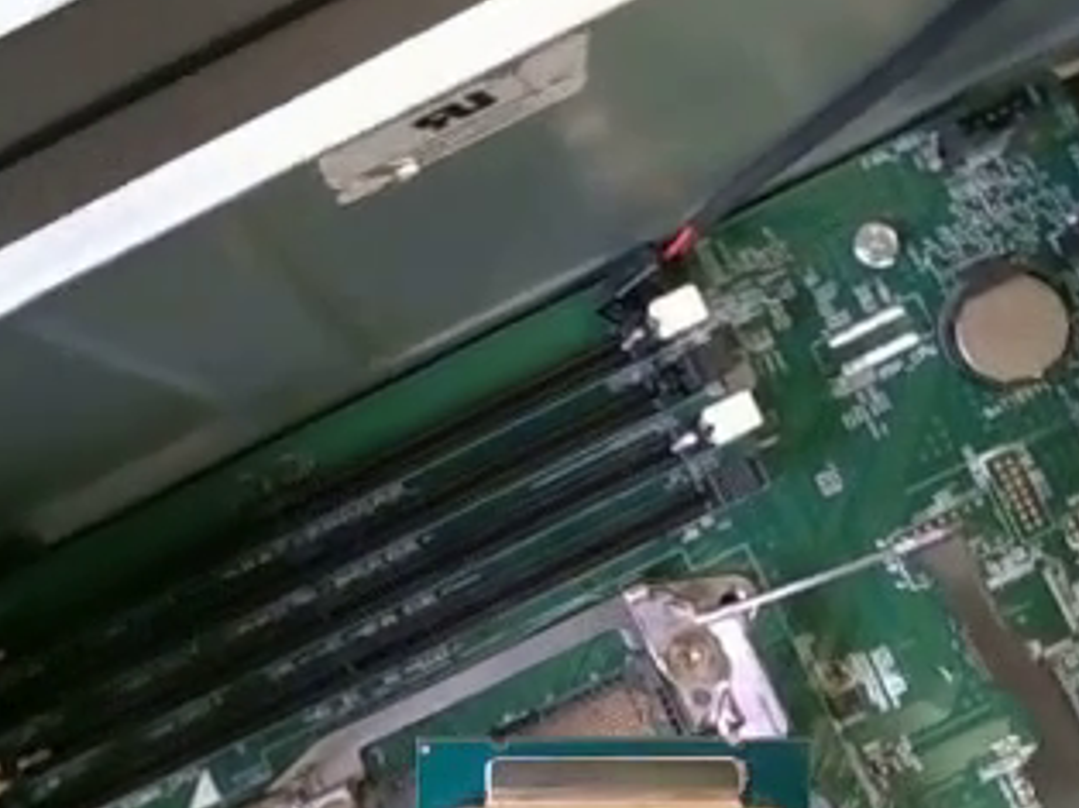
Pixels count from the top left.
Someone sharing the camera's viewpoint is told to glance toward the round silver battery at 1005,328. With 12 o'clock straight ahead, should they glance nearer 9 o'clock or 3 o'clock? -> 3 o'clock
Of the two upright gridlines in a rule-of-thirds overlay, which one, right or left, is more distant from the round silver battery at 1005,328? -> Left
